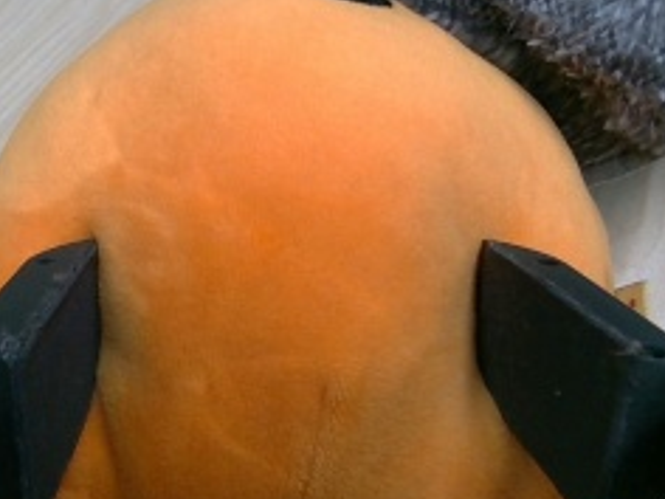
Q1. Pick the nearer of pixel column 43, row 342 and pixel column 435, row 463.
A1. pixel column 43, row 342

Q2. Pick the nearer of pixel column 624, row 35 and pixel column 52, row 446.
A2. pixel column 52, row 446

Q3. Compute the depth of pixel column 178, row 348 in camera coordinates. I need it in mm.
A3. 87

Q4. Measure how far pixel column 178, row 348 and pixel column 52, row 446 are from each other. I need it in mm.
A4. 23

